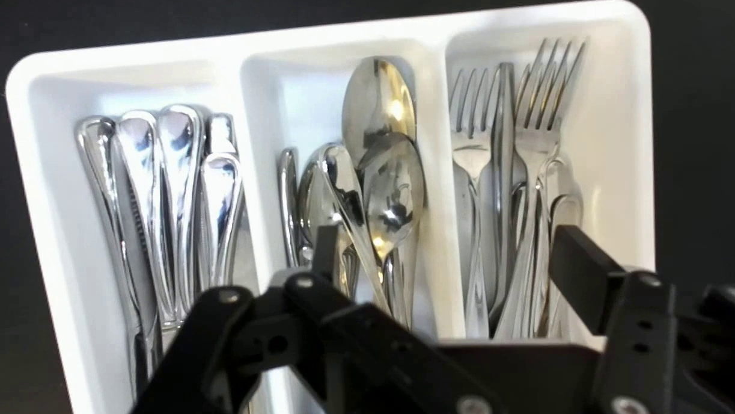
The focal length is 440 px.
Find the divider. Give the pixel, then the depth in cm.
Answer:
[440, 199], 22.5 cm

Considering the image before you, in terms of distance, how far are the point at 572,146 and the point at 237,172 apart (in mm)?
186

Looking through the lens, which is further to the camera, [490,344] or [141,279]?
[141,279]

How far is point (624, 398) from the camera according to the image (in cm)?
7.1

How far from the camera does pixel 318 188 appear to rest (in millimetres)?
242

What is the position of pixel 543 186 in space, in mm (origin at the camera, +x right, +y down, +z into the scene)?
(102, -12, 255)

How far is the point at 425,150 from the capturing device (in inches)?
9.12

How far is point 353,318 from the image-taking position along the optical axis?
0.095 meters

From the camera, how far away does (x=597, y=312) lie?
13.2 cm

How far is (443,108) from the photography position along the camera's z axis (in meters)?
0.216

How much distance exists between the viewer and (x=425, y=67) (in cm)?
21.4

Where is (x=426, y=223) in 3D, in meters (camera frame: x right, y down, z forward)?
(0.033, 0.009, 0.243)

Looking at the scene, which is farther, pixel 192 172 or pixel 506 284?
pixel 506 284

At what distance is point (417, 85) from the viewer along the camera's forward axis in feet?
0.737

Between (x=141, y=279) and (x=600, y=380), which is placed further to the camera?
(x=141, y=279)

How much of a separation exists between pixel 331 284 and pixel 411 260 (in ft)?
0.460

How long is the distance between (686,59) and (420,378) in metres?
0.273
